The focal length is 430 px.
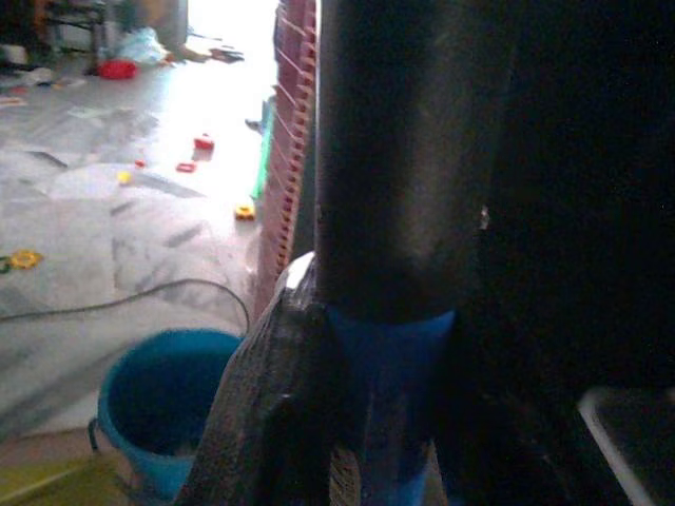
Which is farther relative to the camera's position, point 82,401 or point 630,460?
point 82,401

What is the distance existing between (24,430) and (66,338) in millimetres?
225

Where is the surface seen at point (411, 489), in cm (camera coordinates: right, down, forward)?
(1.5, 4.8, 8.5)

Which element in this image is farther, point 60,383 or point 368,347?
point 60,383

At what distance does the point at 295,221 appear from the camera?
2.458ft

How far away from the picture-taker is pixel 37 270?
1179mm

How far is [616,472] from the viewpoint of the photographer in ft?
1.780

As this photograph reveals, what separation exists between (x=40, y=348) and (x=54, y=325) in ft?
0.239

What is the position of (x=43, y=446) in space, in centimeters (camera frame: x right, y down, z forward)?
(-56.5, 38.1, 82.3)

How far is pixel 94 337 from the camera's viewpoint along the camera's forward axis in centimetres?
102.8

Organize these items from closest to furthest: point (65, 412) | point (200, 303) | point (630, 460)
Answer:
point (630, 460) < point (65, 412) < point (200, 303)

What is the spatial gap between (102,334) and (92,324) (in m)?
0.049

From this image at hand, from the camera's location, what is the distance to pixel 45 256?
48.35 inches

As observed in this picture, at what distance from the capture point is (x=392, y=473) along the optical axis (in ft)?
0.260

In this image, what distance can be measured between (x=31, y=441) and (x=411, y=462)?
1.017 m

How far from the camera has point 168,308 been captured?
1.148m

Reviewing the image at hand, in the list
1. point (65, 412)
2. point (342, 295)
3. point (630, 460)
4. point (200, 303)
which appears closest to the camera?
point (342, 295)

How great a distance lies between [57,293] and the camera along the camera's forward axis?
1.124 metres

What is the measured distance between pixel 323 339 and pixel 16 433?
1.047 metres

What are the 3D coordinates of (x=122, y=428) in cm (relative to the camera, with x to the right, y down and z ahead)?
(-35.4, 29.7, 70.2)

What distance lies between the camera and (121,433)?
27.21 inches

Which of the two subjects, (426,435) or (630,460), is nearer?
(426,435)
